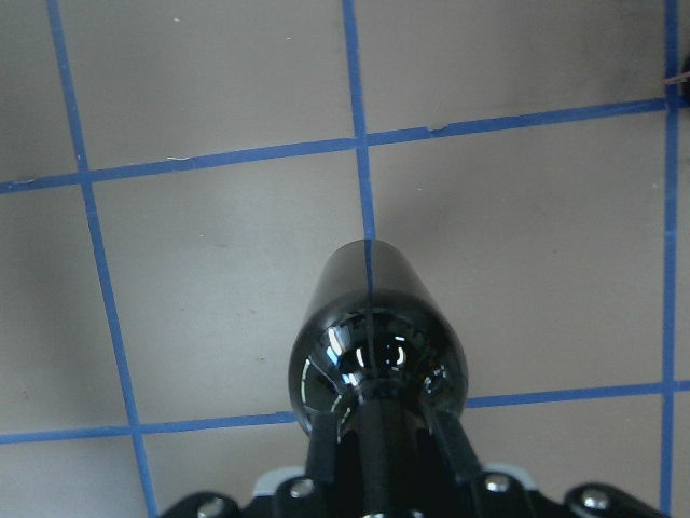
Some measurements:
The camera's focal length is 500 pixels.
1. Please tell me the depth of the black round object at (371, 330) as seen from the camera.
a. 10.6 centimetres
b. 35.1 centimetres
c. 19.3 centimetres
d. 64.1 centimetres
c. 19.3 centimetres
